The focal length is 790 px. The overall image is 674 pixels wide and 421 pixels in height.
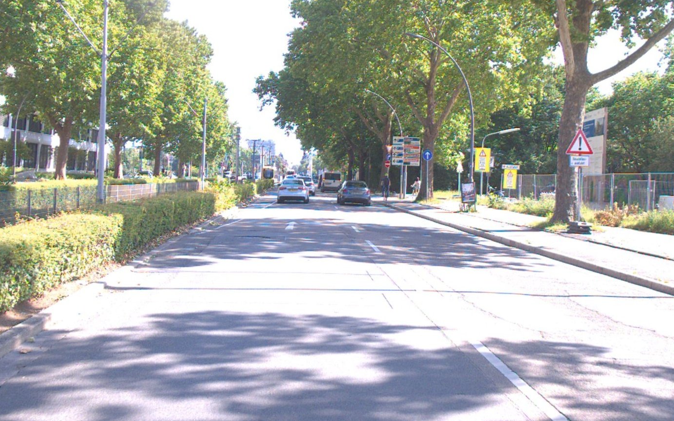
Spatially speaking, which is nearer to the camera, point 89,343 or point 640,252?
point 89,343

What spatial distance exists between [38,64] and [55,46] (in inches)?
153

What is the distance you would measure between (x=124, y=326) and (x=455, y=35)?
3602 cm

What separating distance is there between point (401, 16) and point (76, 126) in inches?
1667

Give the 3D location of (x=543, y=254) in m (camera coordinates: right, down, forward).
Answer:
(4.56, 0.94, 17.65)

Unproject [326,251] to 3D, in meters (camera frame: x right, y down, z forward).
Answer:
(-0.20, 0.76, 15.38)

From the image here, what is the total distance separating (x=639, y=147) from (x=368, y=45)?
19452mm

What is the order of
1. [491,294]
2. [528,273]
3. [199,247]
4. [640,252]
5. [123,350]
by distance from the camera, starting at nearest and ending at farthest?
1. [123,350]
2. [491,294]
3. [528,273]
4. [199,247]
5. [640,252]

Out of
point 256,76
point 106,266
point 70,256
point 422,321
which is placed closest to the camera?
point 422,321

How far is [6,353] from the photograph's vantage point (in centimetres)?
661

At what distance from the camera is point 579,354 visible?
717 cm

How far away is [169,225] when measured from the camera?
18.0 m

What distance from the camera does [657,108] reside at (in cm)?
5184

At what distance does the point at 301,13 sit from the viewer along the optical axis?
150 ft

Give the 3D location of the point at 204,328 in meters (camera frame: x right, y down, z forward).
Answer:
(-1.30, 1.10, 7.76)

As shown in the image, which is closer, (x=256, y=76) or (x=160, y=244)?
(x=160, y=244)

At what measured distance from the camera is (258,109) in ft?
255

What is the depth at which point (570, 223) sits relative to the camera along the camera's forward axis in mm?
23996

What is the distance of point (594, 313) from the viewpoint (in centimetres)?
973

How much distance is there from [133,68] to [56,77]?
17679mm

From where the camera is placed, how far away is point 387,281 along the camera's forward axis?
11368 mm

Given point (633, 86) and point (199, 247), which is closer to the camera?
point (199, 247)

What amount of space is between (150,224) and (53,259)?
623cm
